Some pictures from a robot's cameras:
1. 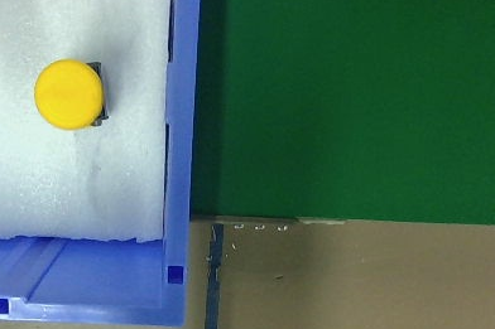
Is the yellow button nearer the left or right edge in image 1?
Left.
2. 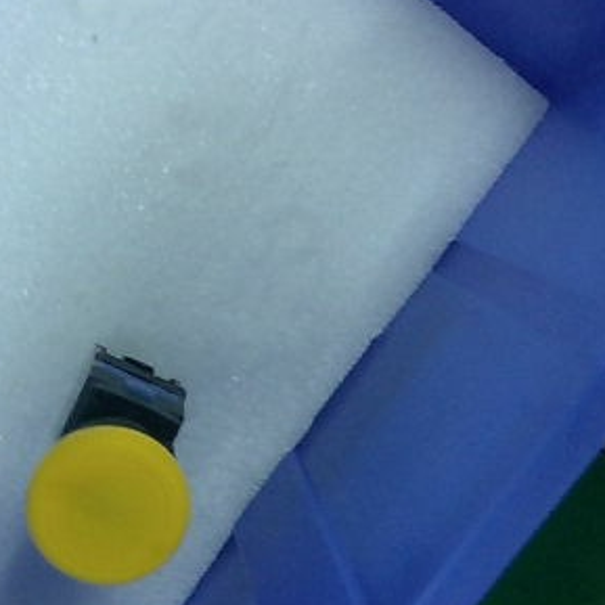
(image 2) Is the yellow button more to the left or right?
Left.
